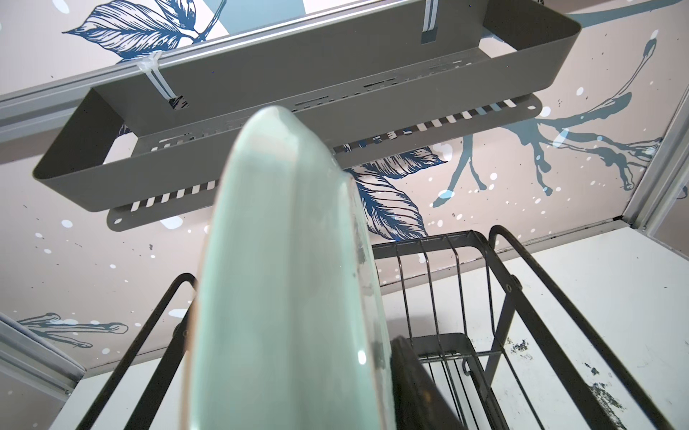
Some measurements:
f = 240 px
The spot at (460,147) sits 39.5 centimetres from the camera.
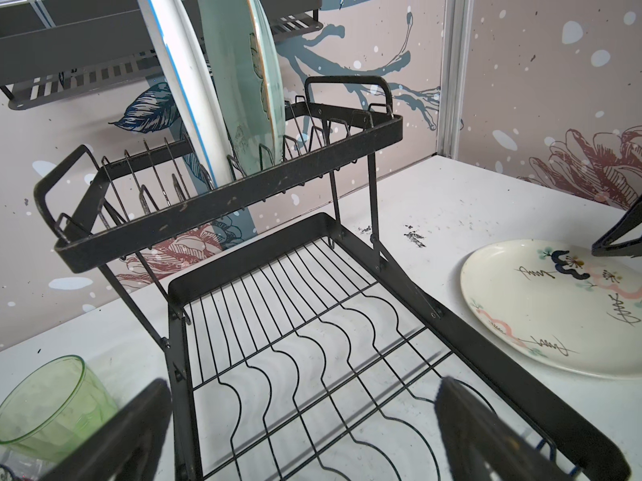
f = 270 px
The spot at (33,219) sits 42.3 centimetres from the camera.
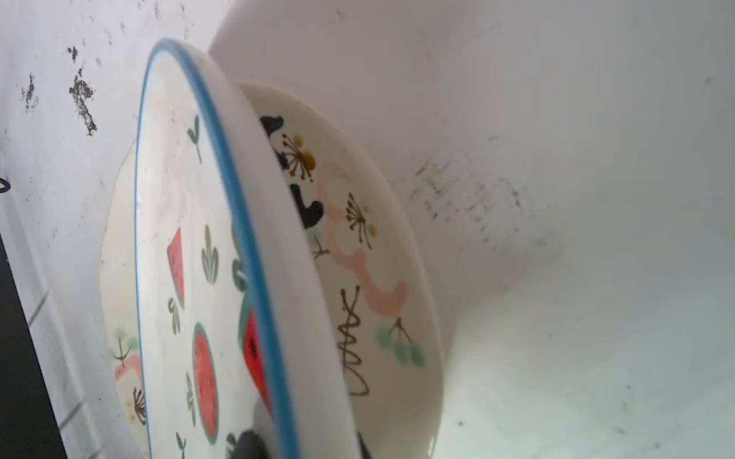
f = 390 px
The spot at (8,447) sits 21.6 centimetres from the camera.
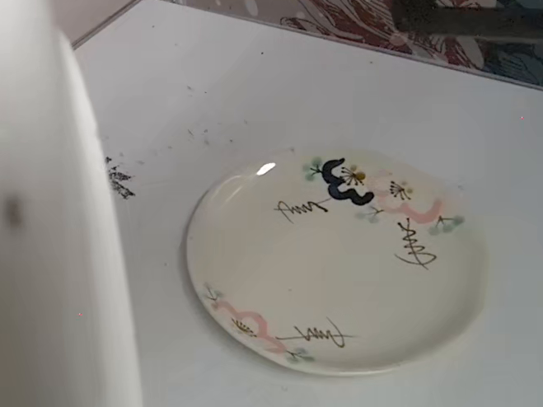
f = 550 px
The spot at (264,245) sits 45.5 centimetres from the camera.
